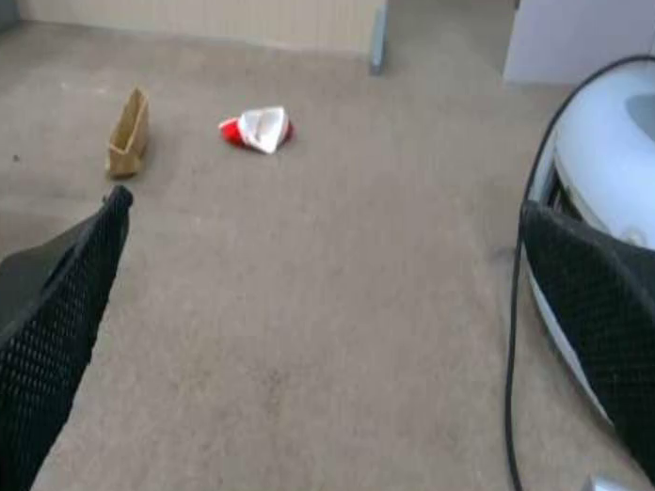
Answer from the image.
- depth of point (455, 211)
Give it in meters.
- 0.899 m
- How much distance separates the camera from point (242, 68), in meters?
- 1.362 m
- How far away from the viewer does point (1, 448) sit, in meters?
- 0.068 m
